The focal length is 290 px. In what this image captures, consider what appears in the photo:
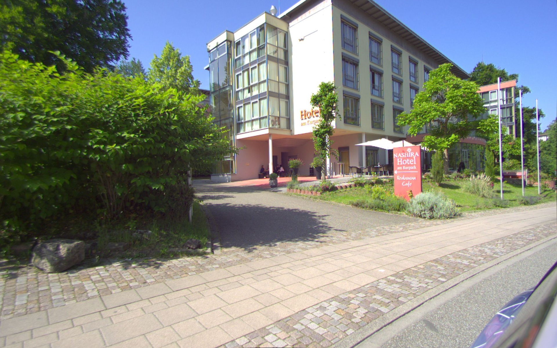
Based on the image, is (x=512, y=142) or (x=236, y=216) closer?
(x=236, y=216)

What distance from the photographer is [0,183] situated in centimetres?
490

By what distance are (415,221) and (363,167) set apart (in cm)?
1196

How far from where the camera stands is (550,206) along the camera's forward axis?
14.5 m

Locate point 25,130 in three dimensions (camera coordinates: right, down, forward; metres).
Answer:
(-3.47, -0.54, 4.01)

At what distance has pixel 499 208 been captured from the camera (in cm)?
1309

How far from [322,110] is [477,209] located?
8421 mm

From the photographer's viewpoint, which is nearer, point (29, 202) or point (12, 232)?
point (12, 232)

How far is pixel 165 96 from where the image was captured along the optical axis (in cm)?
605

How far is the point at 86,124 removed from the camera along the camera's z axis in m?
4.79

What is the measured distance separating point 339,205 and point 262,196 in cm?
372

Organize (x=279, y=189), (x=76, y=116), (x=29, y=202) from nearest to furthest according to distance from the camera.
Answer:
(x=76, y=116), (x=29, y=202), (x=279, y=189)

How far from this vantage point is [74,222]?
5445mm

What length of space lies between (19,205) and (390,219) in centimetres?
954

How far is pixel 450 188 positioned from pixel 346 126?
27.6ft

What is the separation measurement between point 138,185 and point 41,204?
1.92m

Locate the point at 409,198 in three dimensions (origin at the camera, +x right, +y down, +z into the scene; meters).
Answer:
(5.54, 1.11, 11.82)

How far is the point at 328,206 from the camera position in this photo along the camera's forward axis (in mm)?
11302

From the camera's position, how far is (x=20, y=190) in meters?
5.09

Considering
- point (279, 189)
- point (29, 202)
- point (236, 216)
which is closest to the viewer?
point (29, 202)

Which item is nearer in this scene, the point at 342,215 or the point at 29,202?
the point at 29,202

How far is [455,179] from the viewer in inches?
775

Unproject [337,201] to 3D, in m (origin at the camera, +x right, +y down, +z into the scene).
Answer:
(2.71, 1.28, 12.49)
